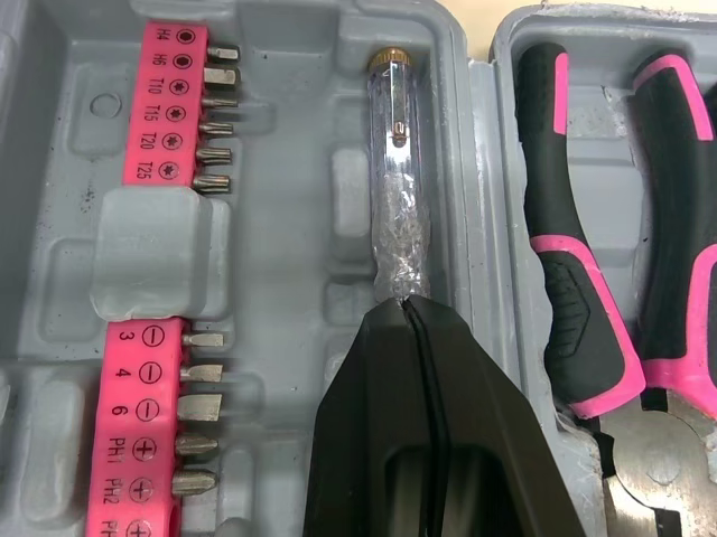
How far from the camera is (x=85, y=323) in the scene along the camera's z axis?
0.354ft

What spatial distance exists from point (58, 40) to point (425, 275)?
0.119m

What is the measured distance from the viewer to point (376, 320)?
0.087 metres

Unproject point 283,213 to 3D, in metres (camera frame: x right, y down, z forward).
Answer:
(-0.020, -0.015, 0.115)

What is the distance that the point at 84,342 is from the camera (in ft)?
0.350

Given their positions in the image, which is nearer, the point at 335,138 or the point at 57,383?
the point at 57,383

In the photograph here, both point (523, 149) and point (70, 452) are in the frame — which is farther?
point (523, 149)

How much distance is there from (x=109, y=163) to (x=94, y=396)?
6.2cm

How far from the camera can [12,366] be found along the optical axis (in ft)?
0.318

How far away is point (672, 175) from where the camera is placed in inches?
4.79

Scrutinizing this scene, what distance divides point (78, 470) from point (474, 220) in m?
0.104

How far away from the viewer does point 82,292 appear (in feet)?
0.359

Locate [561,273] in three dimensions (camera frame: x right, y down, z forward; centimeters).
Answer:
(5.0, 0.1, 10.9)

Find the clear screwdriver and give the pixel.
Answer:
(393,190)

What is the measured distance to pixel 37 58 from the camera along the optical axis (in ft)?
0.369

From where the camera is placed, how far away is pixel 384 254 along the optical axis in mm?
107

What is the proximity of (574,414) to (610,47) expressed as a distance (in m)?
0.107
